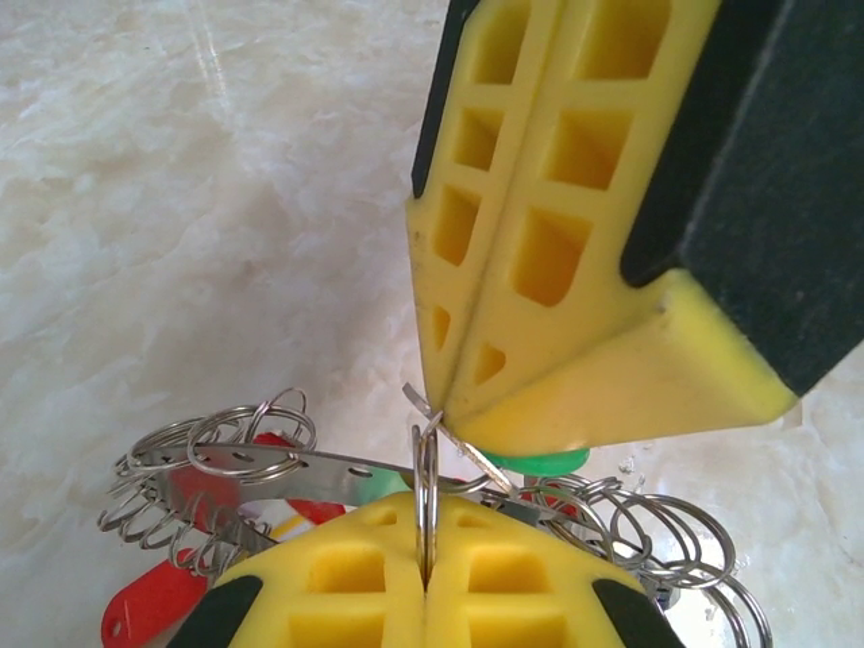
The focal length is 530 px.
1. Given the gripper's current pointing direction, how far ahead of the fingertips is the red-tagged key located at (154, 601), in cm? Round it. Leave out the unit.
6
2. For alignment with the red-tagged key located at (154, 601), would you move the gripper left or right?
left
